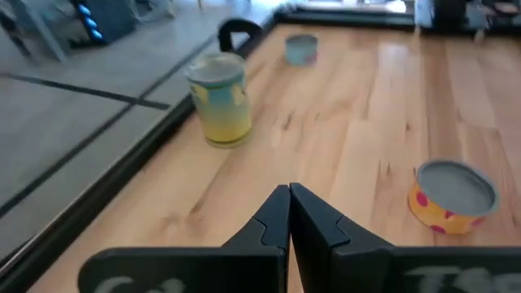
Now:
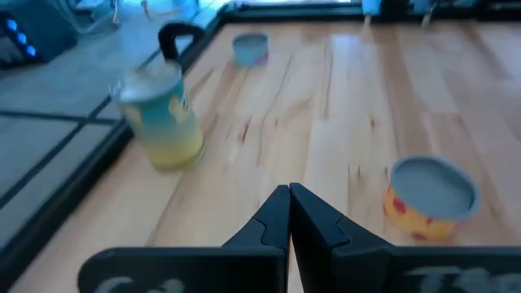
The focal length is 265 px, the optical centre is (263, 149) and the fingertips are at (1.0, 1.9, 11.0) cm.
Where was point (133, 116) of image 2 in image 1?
[200, 95]
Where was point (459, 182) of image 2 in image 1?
[481, 184]
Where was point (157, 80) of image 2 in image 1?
[222, 67]
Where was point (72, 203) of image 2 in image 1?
[134, 169]
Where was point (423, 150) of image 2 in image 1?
[453, 156]
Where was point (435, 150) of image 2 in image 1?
[465, 157]
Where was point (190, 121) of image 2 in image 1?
[245, 106]
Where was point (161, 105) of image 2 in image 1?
[225, 88]
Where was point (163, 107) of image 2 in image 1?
[226, 90]
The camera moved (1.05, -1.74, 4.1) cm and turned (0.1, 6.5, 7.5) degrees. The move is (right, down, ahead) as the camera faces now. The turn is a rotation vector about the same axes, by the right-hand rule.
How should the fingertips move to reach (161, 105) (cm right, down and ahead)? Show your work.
Match in image 1: (225, 88)
Lens distortion: small
Without the rotation = (225, 88) rotated by (-0.1, -6.5, -7.5) degrees = (186, 95)
Parallax in x = 186 - 161 = 25 px
Pixels from centre = 186 - 263 = -77 px
Depth = (focal length × move right - pixels from centre × move ahead) / parallax = (265 × 1.05 - (-77) × 4.1) / 25 = (278.25 - (-315.7)) / 25 = 593.95 / 25 = 23.8 cm
Right of the camera = (x - centre x) × depth / focal length = (161 - 263) × 23.8 / 265 = -9.2 cm
Down from the camera = (y - centre y) × depth / focal length = (105 - 149) × 23.8 / 265 = -4.0 cm
Offset = (right, down, depth) - fingertips = (-9.2, -4.0, 23.8) - (1.0, 1.9, 11.0) = (-10.2, -5.9, 12.8) cm
Would closing now pinch that exact spot? no
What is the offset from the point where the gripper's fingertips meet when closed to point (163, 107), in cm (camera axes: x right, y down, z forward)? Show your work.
Match in image 1: (226, 90)
Lens distortion: small
Without the rotation = (226, 90) rotated by (-0.1, -6.5, -7.5) degrees = (187, 97)
Parallax in x = 187 - 163 = 24 px
Pixels from centre = 187 - 263 = -76 px
Depth = (focal length × move right - pixels from centre × move ahead) / parallax = (265 × 1.05 - (-76) × 4.1) / 24 = (278.25 - (-311.6)) / 24 = 589.85 / 24 = 24.6 cm
Right of the camera = (x - centre x) × depth / focal length = (163 - 263) × 24.6 / 265 = -9.3 cm
Down from the camera = (y - centre y) × depth / focal length = (107 - 149) × 24.6 / 265 = -3.9 cm
Offset = (right, down, depth) - fingertips = (-9.3, -3.9, 24.6) - (1.0, 1.9, 11.0) = (-10.3, -5.8, 13.6) cm
Would closing now pinch that exact spot? no
